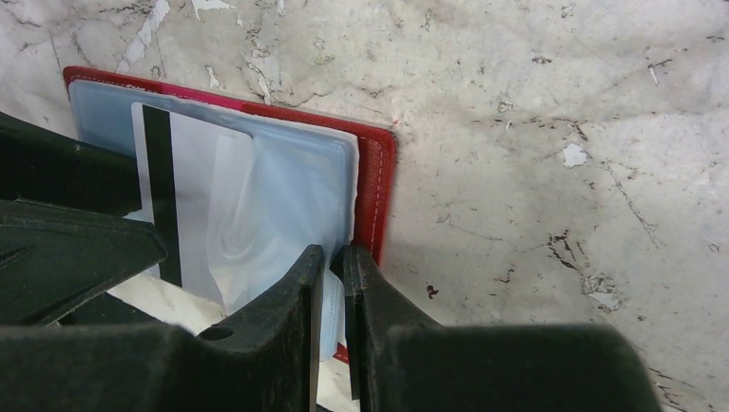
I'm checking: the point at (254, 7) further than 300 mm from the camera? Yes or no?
no
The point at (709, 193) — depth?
103 mm
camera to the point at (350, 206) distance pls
143 mm
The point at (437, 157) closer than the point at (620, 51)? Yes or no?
no
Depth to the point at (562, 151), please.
113 mm
